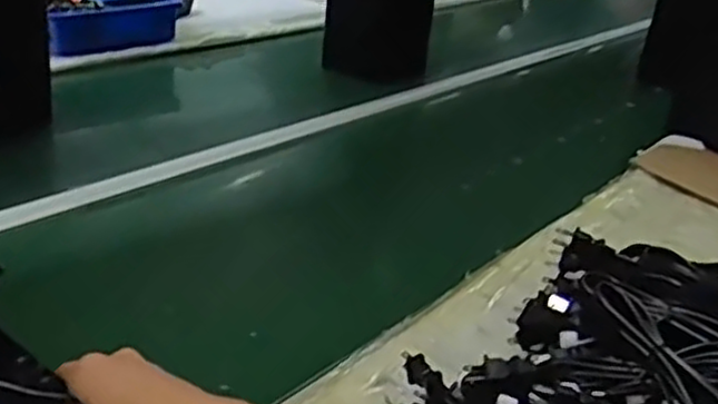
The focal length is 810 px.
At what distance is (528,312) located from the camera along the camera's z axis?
0.68 metres

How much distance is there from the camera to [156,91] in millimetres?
1518

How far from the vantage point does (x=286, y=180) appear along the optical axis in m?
1.37

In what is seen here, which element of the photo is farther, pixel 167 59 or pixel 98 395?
pixel 167 59

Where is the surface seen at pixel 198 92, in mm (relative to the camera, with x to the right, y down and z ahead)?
(-319, -217, 1615)

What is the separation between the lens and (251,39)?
1.65 m

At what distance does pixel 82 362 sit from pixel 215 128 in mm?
1180

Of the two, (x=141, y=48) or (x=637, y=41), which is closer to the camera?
(x=141, y=48)

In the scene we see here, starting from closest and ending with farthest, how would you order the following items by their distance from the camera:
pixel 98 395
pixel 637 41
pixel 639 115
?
pixel 98 395
pixel 639 115
pixel 637 41

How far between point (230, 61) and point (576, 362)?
1199 millimetres

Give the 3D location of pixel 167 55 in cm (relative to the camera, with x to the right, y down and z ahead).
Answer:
(-36.6, -28.1, 155.3)

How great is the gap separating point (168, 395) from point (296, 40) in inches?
53.41

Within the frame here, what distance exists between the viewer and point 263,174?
1348 millimetres

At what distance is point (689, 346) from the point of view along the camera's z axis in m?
0.62

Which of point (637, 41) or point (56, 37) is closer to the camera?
point (56, 37)

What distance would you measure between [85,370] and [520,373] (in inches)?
12.52

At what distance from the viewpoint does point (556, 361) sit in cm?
64.2

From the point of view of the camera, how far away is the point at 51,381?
50.3 centimetres

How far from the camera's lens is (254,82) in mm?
1727

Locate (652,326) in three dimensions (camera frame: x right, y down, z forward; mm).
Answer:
(226, 96, 619)

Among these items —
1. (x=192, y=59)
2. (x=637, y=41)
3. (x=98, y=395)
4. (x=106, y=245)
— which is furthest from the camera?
(x=637, y=41)

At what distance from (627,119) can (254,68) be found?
0.77 meters

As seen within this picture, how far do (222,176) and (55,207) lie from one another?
41.3cm
